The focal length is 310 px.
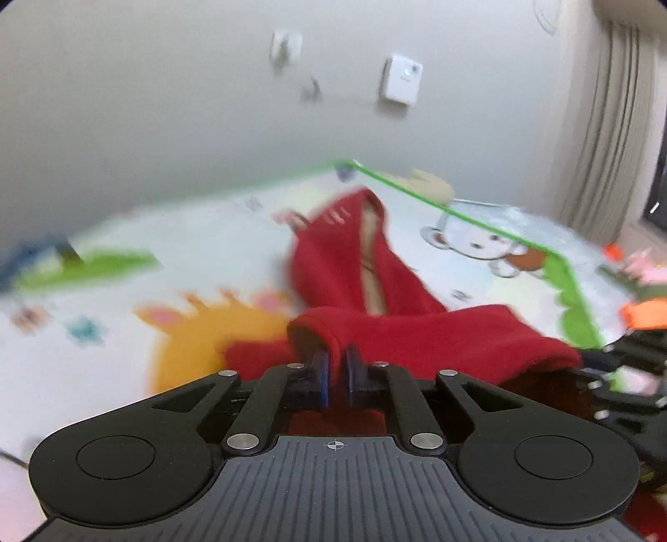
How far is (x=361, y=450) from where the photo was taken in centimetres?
6.0

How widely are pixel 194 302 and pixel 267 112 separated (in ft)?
2.162

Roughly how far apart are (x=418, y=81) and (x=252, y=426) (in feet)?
3.590

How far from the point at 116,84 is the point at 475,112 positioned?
122.9 centimetres

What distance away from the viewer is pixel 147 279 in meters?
0.427

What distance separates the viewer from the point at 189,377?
240 mm

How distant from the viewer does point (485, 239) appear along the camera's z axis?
580mm

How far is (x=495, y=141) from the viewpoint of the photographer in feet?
3.666

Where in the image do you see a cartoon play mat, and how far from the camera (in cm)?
(201, 250), 52.9 cm

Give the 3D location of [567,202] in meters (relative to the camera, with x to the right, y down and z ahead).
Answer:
(1.544, -0.481, 1.592)

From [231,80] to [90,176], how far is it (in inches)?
18.53

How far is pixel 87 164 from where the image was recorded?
0.603 metres

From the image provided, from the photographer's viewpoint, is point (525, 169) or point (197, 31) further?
point (525, 169)

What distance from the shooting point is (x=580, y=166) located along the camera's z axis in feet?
4.877

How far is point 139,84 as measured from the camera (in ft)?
1.876

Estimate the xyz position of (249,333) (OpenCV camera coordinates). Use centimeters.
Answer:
(-8.6, 5.8, 30.1)

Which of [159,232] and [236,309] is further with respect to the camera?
[159,232]

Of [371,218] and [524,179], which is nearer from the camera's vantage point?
[371,218]
